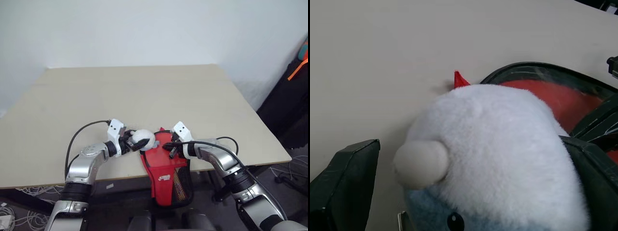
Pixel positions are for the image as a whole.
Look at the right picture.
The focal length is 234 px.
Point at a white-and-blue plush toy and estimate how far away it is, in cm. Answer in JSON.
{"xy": [495, 164], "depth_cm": 6.6}
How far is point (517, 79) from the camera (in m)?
0.186
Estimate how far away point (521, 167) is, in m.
0.067
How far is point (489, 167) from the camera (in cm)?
6.6
